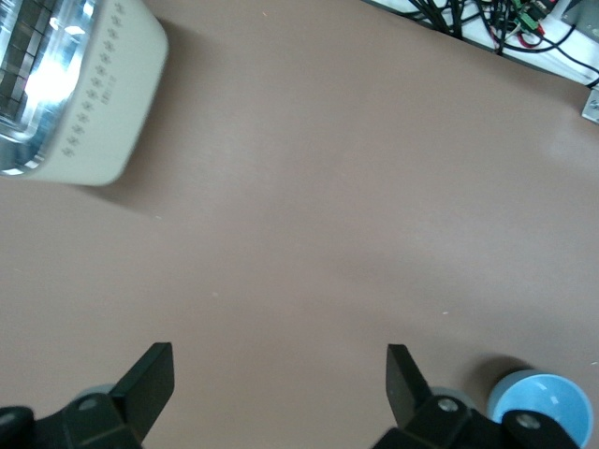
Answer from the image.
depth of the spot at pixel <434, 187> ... 52.6cm.
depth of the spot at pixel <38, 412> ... 55.1cm.
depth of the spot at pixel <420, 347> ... 54.2cm.
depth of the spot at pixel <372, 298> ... 53.7cm.
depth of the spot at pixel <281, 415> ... 55.0cm.
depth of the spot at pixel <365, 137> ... 52.1cm.
